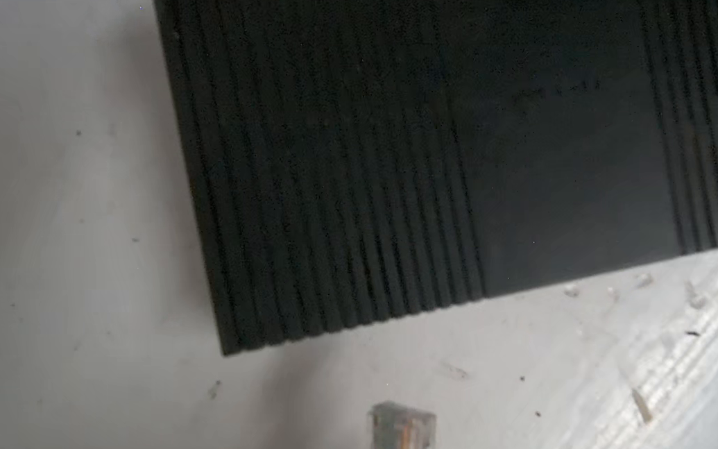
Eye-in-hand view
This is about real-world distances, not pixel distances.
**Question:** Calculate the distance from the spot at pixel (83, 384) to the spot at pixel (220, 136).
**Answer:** roughly 2.7 inches

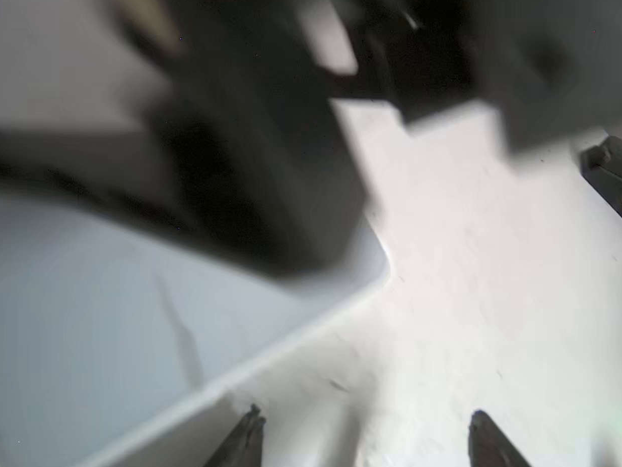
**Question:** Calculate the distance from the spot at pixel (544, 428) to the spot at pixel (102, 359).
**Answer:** roughly 7.0 inches

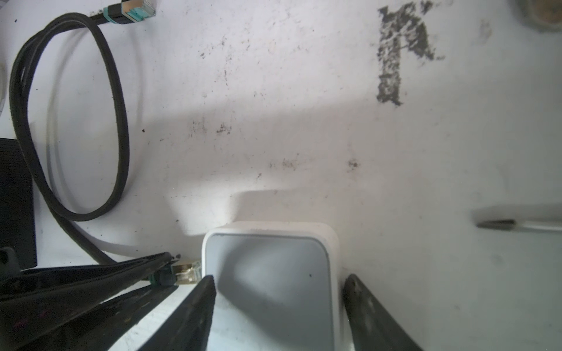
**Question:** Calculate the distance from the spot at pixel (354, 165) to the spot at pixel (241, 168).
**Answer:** roughly 2.6 inches

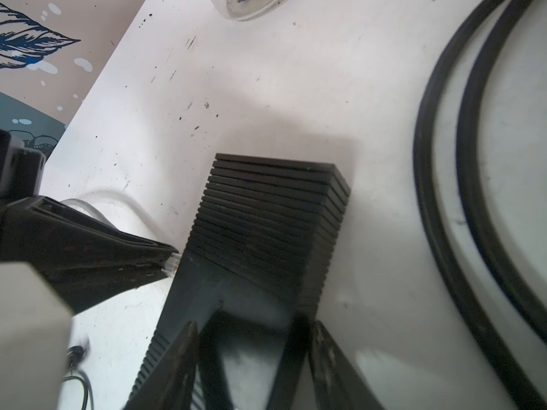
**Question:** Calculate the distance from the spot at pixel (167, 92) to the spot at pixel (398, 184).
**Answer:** roughly 9.0 inches

